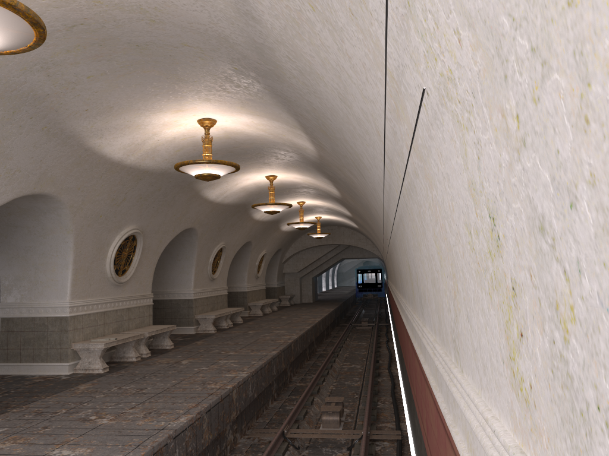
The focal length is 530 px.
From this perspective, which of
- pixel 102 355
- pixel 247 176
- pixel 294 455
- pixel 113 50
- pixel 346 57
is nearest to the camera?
pixel 346 57

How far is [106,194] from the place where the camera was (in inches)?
358

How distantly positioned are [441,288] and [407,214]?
1.06m

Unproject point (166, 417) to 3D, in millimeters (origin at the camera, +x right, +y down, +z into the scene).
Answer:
(-1564, 2152, 5991)

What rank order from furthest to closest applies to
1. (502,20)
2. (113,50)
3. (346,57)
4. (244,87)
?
(244,87) → (113,50) → (346,57) → (502,20)

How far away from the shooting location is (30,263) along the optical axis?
30.0ft

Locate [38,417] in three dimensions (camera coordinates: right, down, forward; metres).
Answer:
(-3.09, 2.21, 6.13)

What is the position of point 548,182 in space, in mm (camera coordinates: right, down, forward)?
(288, -54, 623)

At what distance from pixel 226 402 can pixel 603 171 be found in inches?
289

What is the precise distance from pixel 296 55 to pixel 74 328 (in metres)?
7.23

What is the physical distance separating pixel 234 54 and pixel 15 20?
2.19 meters

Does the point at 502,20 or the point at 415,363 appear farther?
the point at 415,363

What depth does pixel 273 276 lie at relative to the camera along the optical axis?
26.8 m

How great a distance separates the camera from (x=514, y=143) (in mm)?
718

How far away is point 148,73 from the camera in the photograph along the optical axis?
6264 millimetres

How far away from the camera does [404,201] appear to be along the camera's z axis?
292 centimetres

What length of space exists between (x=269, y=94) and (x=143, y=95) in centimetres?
189

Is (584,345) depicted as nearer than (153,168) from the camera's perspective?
Yes

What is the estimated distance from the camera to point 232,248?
17.9 meters

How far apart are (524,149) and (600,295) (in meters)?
0.22

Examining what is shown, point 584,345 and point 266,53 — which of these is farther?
point 266,53

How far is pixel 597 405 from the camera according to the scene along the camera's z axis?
58 centimetres

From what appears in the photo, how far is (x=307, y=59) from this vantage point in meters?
3.69
